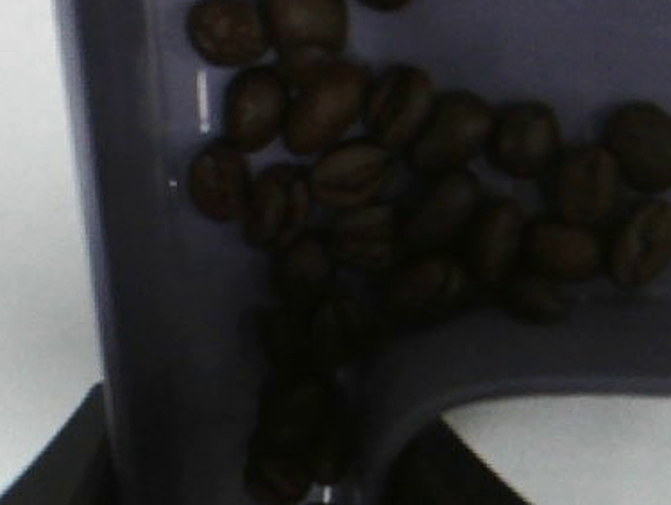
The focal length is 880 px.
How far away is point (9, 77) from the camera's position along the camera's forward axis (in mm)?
131

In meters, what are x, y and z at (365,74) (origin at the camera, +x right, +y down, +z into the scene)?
(0.004, -0.023, 0.114)

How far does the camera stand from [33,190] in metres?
0.137

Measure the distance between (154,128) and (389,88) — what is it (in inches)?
1.25

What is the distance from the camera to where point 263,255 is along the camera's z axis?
0.404 feet

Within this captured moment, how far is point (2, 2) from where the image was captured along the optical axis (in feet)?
0.415

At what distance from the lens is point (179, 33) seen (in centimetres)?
11.4

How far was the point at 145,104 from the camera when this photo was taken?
0.382 feet

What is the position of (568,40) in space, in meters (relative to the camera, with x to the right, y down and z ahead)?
(0.029, -0.027, 0.114)

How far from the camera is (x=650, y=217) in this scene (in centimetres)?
11.8

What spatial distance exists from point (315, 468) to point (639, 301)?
0.160 feet

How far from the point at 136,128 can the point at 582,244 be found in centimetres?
6.1

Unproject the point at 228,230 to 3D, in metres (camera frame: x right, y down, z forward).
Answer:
(-0.015, -0.003, 0.122)

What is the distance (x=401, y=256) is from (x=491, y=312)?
0.014 metres

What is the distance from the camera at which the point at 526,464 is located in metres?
0.145

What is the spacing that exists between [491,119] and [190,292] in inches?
1.87

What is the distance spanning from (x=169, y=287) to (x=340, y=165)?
0.100 ft

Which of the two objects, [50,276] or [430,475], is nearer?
[430,475]

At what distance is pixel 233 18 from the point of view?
0.360ft
